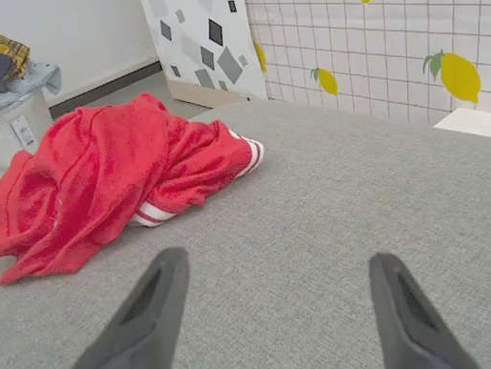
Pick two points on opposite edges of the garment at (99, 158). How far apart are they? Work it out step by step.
Real size ≈ 9.9 cm
Endpoints: (74, 110), (134, 223)
Size in the image = √((134 − 74)² + (223 − 110)²) = 128 px
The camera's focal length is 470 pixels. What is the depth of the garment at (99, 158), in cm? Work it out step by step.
Depth = focal length × real size / size in the image = 470 × 9.9 / 128 = 36.4 cm
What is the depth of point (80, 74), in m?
1.994
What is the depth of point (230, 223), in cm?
34.6
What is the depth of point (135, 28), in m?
2.055
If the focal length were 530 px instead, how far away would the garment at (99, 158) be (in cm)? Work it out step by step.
Depth = focal length × real size / size in the image = 530 × 9.9 / 128 = 41.0 cm
